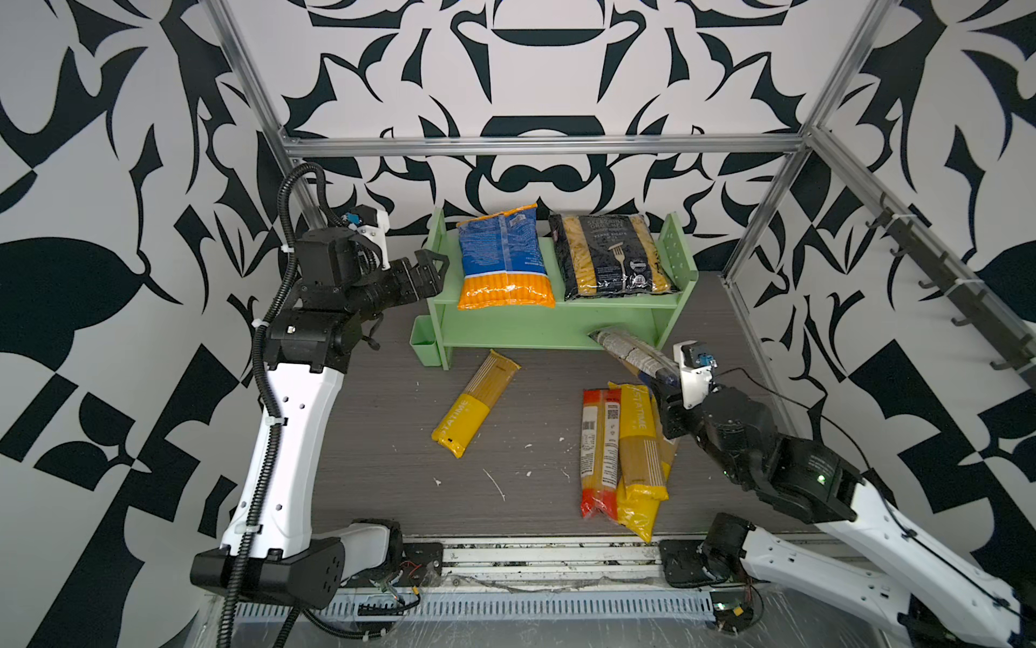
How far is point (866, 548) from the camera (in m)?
0.443
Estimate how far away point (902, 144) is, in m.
0.721
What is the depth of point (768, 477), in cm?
47.8
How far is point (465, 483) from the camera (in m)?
0.849
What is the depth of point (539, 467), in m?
0.870
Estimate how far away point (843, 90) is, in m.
0.846
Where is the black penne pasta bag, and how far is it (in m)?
(611, 255), 0.802 m
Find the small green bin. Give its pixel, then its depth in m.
(423, 338), 1.053 m
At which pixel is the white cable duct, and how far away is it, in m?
(521, 606), 0.713 m
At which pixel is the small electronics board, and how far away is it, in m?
(733, 611), 0.712 m
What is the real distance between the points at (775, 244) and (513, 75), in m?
0.784
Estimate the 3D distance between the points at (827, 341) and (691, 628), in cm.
63.9
